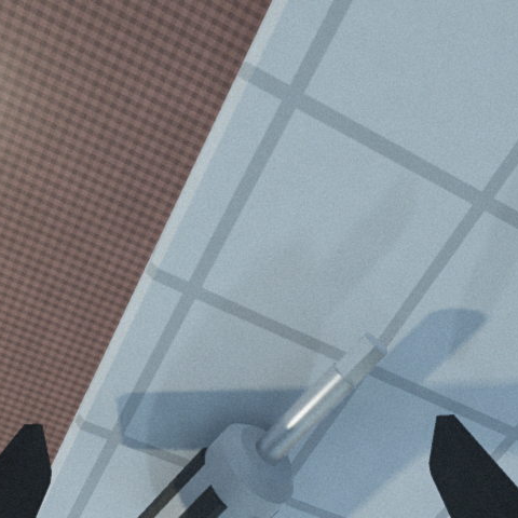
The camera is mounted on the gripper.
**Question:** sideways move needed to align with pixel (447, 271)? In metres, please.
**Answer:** Right 0.05 m.

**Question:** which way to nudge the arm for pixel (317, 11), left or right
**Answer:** Right.

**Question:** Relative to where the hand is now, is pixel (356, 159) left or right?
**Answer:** Right.

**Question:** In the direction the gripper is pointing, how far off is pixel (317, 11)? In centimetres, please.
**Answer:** 1 cm.

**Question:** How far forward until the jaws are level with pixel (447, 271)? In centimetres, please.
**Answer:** 1 cm.

